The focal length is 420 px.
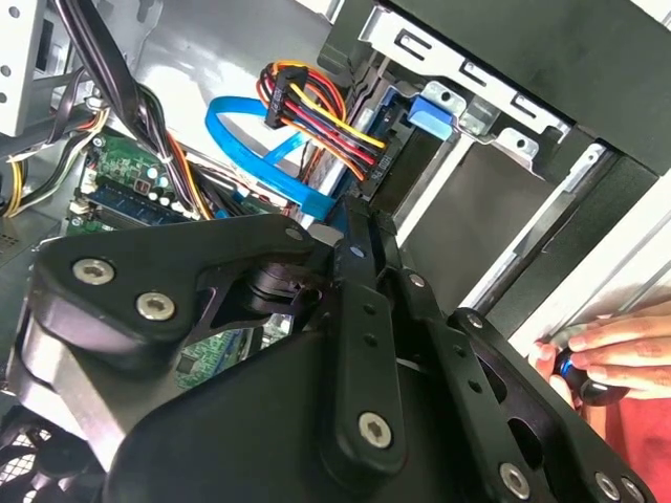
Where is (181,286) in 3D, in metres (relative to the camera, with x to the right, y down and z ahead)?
(-0.028, 0.007, 0.077)

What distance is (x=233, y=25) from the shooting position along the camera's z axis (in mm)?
281

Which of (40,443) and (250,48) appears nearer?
(250,48)

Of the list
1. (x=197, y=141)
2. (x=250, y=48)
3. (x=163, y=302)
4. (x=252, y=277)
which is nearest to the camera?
(x=163, y=302)

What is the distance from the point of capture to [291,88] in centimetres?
16.2

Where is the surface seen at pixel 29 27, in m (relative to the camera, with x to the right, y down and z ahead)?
(-0.102, -0.075, 0.138)

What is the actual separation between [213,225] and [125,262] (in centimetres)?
2.5

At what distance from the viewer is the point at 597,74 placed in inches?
5.34

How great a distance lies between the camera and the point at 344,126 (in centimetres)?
16.2

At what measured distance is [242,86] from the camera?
30.1cm

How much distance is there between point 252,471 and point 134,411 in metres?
0.022

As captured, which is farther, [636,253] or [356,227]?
[636,253]

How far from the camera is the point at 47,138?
0.770 feet

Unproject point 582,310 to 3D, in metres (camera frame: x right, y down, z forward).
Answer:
(0.240, 0.059, 0.397)

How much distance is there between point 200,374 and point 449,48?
1.229 ft

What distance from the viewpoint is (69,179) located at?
0.322 m

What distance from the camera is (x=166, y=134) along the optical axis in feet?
0.811

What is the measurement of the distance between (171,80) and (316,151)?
131 millimetres

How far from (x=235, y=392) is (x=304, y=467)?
0.016 m

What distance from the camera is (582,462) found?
79mm

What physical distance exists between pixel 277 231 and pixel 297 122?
7.6 cm

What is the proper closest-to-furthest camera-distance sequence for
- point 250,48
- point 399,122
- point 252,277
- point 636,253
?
point 252,277 → point 399,122 → point 250,48 → point 636,253

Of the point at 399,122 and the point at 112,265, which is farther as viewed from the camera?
the point at 399,122
